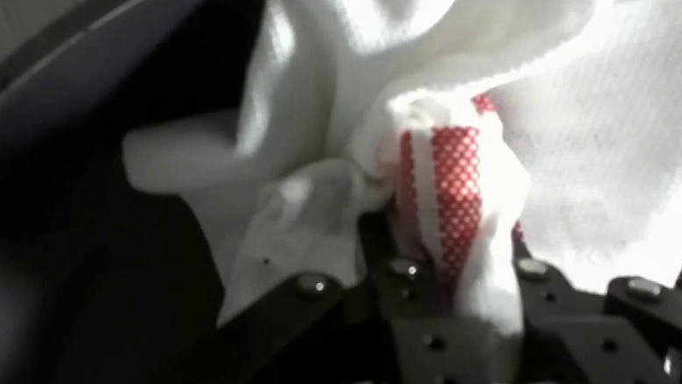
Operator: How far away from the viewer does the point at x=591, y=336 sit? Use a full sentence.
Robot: In this image, the depth of the point at x=591, y=336 is roughly 10.4 cm.
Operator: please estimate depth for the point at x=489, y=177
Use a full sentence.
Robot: The estimated depth of the point at x=489, y=177 from the camera is 13.8 cm.
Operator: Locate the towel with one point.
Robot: x=475, y=45
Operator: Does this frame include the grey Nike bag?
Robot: No.
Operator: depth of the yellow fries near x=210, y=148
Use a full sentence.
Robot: I can't find the yellow fries in this picture.
